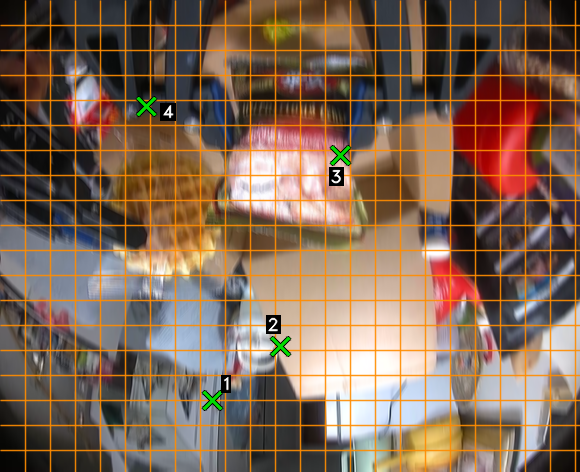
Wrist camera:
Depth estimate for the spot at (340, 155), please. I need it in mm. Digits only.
83
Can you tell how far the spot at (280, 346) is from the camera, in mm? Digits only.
287
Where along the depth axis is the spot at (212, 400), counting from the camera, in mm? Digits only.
1306
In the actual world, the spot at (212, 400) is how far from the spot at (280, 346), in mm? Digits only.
1717
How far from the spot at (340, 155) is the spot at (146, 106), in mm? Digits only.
80
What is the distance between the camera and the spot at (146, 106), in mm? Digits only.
62
